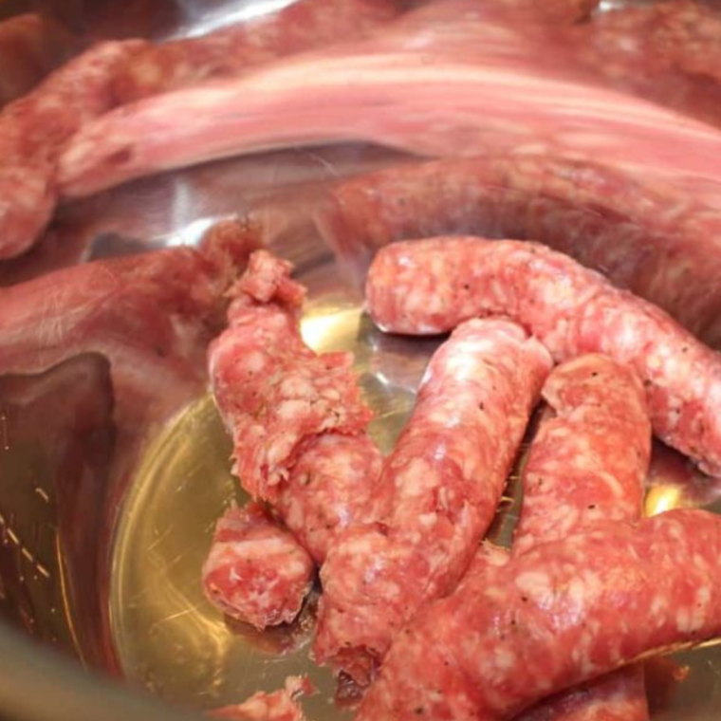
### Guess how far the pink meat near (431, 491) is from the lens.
39.6 cm.

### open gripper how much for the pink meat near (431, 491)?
2.9 cm.

